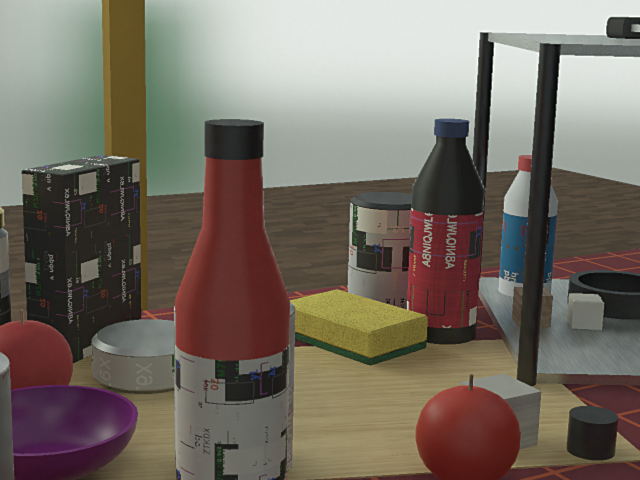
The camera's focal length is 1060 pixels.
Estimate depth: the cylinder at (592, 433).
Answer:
About 695 mm.
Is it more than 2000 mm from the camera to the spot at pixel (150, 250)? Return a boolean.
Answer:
True
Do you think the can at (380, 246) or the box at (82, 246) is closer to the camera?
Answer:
The box.
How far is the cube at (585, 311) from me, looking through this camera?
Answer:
About 949 mm.
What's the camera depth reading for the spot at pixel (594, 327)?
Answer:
About 952 mm.
